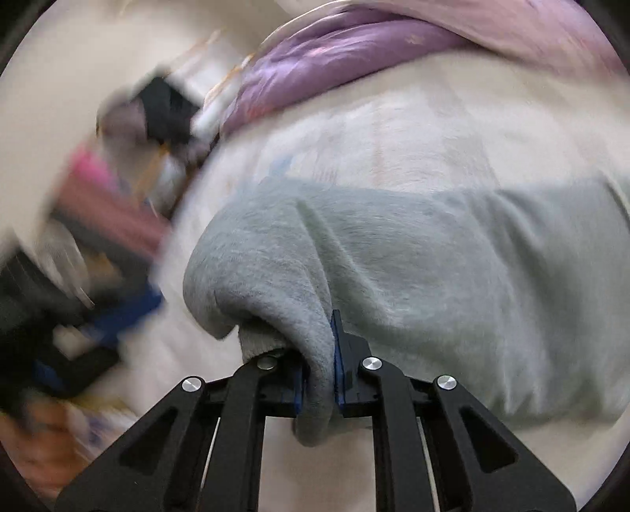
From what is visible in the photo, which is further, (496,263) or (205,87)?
(205,87)

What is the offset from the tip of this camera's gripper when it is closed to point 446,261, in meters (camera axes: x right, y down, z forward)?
(0.099, -0.034, 0.037)

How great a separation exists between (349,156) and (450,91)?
0.775 feet

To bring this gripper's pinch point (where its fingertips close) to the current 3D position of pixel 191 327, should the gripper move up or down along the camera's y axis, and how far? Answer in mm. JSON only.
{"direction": "down", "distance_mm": 90}

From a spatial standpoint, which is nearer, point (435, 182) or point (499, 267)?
point (499, 267)

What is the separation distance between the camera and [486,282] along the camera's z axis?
160mm

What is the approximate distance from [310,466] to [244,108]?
2.854 feet

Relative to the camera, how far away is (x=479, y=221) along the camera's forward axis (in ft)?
0.573

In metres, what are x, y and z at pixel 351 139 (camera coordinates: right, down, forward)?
(0.064, -0.205, 0.383)

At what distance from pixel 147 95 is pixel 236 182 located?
1.339 meters

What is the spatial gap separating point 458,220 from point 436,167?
0.429ft

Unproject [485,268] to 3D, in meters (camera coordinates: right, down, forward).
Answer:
(0.137, 0.008, 0.162)

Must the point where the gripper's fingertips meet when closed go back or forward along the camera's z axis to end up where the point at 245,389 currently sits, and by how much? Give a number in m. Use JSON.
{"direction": "back", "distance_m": 0.063}

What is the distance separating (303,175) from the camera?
40.5cm

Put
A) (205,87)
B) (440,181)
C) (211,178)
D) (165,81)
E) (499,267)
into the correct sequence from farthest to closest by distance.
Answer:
(205,87) > (165,81) > (211,178) > (440,181) > (499,267)

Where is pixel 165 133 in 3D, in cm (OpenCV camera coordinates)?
(-90.0, -75.3, 113.0)

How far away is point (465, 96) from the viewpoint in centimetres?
28.6

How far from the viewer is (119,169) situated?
1129 mm

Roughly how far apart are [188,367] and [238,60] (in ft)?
9.534

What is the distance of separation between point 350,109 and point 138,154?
59.23 inches

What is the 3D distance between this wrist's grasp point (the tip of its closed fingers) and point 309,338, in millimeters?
46

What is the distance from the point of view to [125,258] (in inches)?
38.41

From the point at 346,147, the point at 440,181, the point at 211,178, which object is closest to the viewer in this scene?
the point at 440,181

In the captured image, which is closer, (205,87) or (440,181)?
(440,181)

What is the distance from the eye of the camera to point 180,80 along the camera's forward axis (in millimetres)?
1531

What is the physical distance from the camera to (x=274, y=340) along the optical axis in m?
0.090

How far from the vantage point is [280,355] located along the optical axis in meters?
0.088
